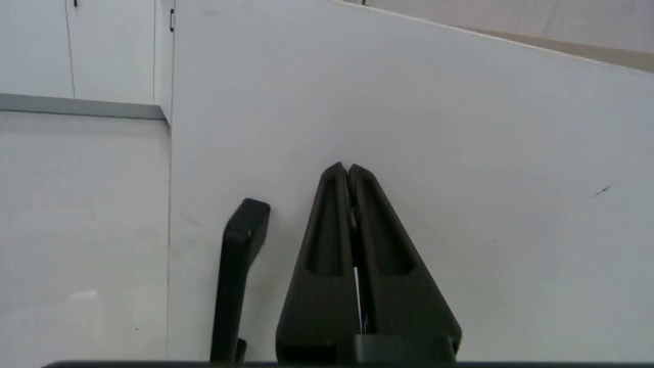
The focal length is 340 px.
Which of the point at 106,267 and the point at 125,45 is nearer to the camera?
the point at 106,267

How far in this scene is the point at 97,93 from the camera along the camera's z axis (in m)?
1.47

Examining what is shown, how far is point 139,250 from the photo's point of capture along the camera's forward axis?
995 mm

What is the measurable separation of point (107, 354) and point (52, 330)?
5.90 inches

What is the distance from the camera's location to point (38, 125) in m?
1.49

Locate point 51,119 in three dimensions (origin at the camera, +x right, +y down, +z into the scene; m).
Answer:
(-1.291, -0.305, 1.572)

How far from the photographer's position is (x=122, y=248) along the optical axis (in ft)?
3.23

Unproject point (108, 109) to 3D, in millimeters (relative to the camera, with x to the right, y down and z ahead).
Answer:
(-997, -341, 1539)

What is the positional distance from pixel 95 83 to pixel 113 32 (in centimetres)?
24.2

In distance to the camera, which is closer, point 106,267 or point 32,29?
point 106,267

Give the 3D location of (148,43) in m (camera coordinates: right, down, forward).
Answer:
(-0.753, -0.602, 1.426)

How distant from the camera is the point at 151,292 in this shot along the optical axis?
888 millimetres

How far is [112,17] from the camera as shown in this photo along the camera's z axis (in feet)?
4.40

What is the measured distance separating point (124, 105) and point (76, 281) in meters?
0.96

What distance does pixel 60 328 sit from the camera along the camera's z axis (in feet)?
2.49

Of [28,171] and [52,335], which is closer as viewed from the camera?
[52,335]

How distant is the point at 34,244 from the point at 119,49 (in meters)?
0.88

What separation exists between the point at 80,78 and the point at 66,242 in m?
0.82

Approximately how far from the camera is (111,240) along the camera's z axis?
1006mm

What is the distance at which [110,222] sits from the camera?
107.1 cm

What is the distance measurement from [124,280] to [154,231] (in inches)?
7.98
